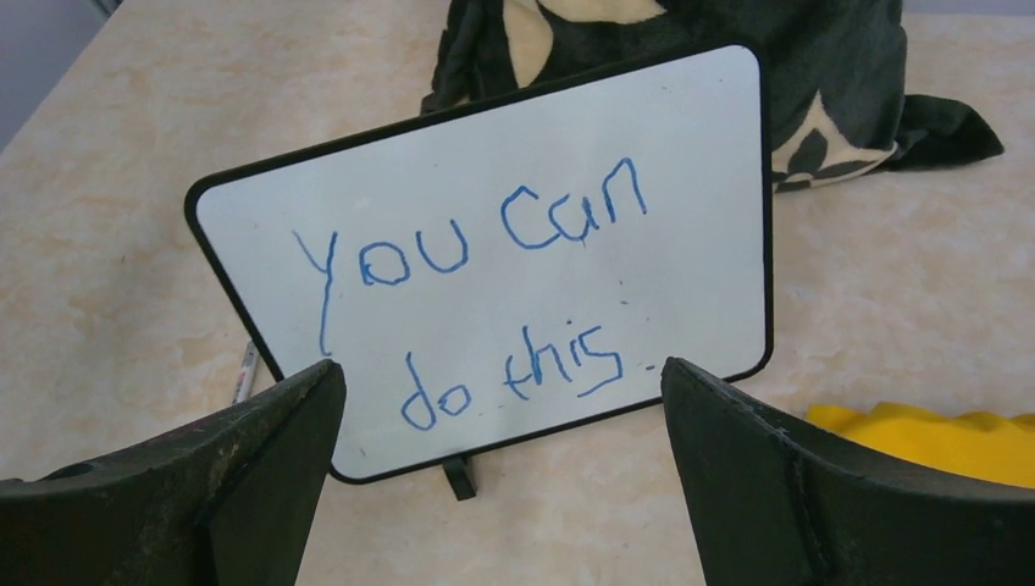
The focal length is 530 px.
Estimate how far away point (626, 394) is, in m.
0.34
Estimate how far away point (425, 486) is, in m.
0.36
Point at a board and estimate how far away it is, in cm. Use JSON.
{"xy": [501, 249], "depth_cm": 28.5}
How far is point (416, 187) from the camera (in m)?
0.26
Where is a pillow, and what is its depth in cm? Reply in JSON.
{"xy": [853, 128], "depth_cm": 39.0}
